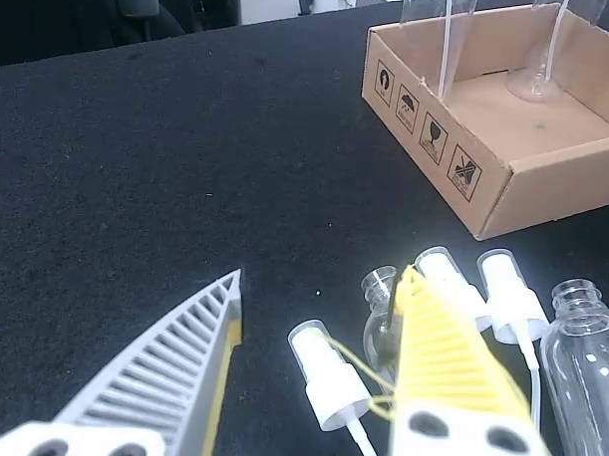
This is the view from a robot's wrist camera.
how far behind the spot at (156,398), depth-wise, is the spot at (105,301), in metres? 0.147 m.
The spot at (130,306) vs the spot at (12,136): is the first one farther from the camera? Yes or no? No.
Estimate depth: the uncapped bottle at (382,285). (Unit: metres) 0.207 m.
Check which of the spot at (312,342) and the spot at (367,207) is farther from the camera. The spot at (367,207).
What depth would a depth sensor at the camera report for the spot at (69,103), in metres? 0.338 m.
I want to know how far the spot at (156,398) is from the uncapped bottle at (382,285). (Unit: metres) 0.144 m.
